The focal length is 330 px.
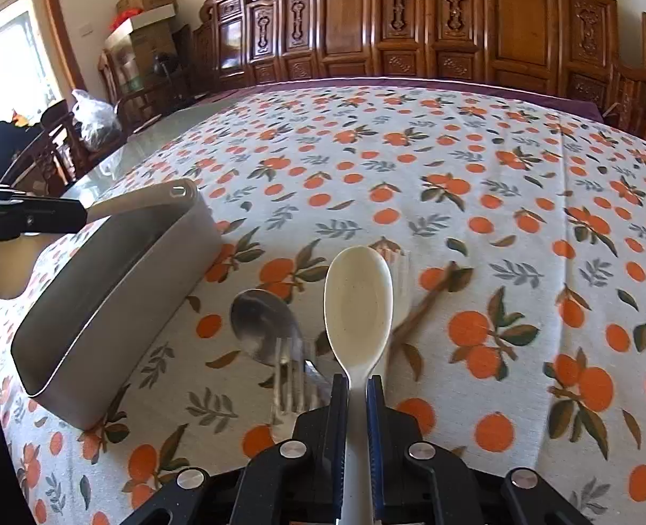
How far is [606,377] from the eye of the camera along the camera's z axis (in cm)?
12.6

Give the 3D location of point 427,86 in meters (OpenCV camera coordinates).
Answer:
(0.325, -0.599, 0.951)

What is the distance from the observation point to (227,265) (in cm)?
26.4

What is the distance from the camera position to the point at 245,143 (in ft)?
1.57

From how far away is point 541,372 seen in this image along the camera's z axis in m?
0.14

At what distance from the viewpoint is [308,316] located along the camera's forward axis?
207 mm

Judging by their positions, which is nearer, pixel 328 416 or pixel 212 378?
pixel 328 416

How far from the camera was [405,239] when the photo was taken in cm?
24.1

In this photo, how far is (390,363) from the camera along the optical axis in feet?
0.56

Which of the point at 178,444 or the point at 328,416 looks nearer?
the point at 328,416

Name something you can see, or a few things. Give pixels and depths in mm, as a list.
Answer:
- metal spoon (262, 327): 182 mm
- desk (518, 212): 241 mm
- white spoon (356, 319): 146 mm

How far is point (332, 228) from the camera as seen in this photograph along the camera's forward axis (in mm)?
268

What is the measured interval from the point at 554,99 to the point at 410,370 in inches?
43.38

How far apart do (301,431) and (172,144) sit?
692 millimetres

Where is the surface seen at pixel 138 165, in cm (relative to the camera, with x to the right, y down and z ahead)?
(-38.1, -20.9, 58.4)

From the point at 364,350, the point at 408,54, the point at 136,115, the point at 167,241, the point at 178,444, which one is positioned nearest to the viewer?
the point at 364,350

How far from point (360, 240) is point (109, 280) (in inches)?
9.94

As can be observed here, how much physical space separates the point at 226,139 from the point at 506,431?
0.56 meters
